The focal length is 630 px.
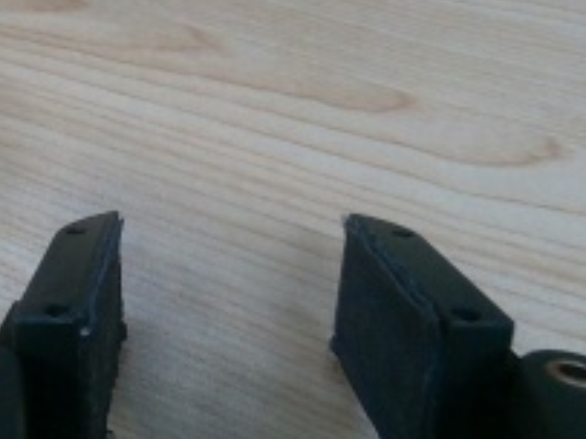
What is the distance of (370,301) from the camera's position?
0.09 m

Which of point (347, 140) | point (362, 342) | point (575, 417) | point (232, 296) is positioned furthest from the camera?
point (347, 140)

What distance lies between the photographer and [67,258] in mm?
79

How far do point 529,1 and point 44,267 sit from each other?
151 mm

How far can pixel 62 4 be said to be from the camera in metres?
0.15

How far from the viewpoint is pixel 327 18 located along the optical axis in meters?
0.16

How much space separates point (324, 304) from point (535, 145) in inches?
2.54

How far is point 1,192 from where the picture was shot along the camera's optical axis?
0.12m

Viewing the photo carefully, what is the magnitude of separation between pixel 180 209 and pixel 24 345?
0.06 m

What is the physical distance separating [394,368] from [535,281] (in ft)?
0.20

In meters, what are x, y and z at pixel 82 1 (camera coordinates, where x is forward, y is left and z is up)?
(0.153, 0.053, 0.055)

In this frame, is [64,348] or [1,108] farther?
[1,108]

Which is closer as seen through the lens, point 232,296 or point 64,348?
point 64,348

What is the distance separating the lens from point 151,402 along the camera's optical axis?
0.335 feet

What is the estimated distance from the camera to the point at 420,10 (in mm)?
171

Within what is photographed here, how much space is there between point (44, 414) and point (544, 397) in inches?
2.09

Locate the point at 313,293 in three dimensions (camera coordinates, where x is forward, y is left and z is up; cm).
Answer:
(12.0, -0.3, -1.4)

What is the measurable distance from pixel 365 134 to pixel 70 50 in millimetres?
71

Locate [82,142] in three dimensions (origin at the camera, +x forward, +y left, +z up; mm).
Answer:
(129, 45, 16)

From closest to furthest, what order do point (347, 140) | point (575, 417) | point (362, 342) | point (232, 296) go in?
point (575, 417), point (362, 342), point (232, 296), point (347, 140)

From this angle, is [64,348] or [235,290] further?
[235,290]

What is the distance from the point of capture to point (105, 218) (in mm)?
92

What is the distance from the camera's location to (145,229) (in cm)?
12.0
